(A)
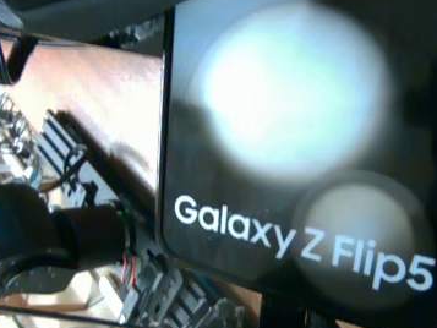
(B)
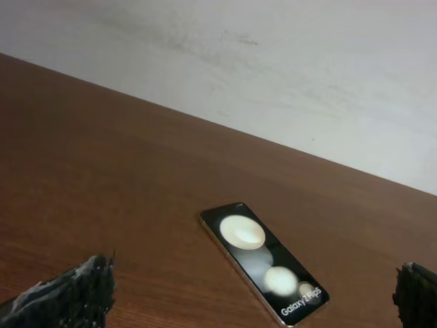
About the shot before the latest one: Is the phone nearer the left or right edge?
Right
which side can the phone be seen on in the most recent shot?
Right
